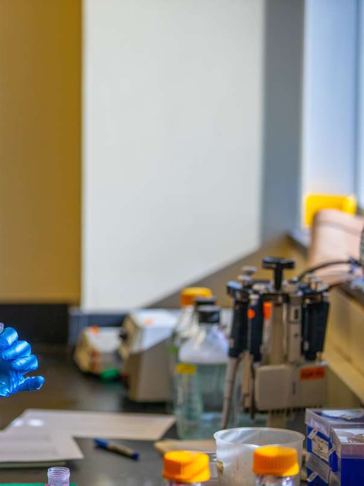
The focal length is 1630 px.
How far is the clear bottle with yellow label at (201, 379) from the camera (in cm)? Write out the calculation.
Edge pixels: (211, 302), (194, 439)
True span parallel to the image plane ≈ 22.2 cm
Span in pixels = √((211 - 194)² + (439 - 302)²) = 138 px
Distance = focal length · true span / span in pixels = 1630 · 22.2 / 138 = 262.2 cm
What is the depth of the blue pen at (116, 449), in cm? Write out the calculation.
Edge pixels: (93, 441), (139, 456)
True span parallel to the image plane ≈ 7.5 cm
Span in pixels = √((139 - 93)² + (456 - 441)²) = 48 px
Distance = focal length · true span / span in pixels = 1630 · 7.5 / 48 = 254.7 cm
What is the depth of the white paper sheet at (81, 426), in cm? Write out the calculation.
Edge pixels: (11, 421), (169, 428)
True span parallel to the image plane ≈ 25.8 cm
Span in pixels = √((169 - 11)² + (428 - 421)²) = 158 px
Distance = focal length · true span / span in pixels = 1630 · 25.8 / 158 = 266.2 cm
